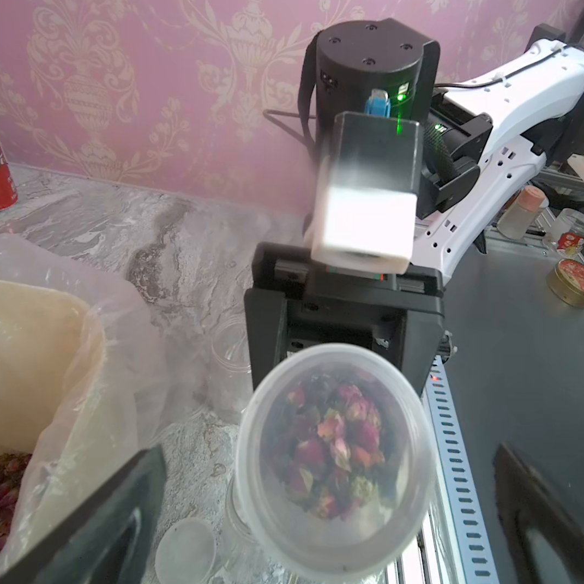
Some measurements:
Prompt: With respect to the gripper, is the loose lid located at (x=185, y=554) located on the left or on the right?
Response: left

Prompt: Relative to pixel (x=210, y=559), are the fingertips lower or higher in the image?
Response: higher

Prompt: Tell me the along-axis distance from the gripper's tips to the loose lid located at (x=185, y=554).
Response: about 13.4 cm

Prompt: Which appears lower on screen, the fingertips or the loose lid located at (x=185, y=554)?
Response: the loose lid located at (x=185, y=554)

